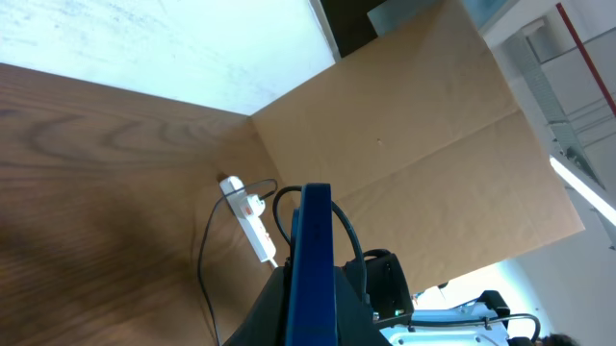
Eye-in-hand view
- How far from the camera would you say the spot at pixel (119, 169) is?
- 45.6 cm
- Camera-to-spot at pixel (182, 186) range?
- 57.4 cm
- How far is it from the spot at pixel (182, 186) over to the spot at pixel (199, 216)?
- 6.3 cm
- Camera-to-spot at pixel (376, 178) range?
- 103.0 cm
- Is the spot at pixel (117, 293) set back farther from the camera than the spot at pixel (199, 216)?
- Nope
- Need to know how much deeper the spot at pixel (560, 284) is than the spot at pixel (480, 220).
- 197.4 cm
- What is the direct line distance between the spot at pixel (480, 220) and the spot at pixel (117, 293)?
- 96.1 cm
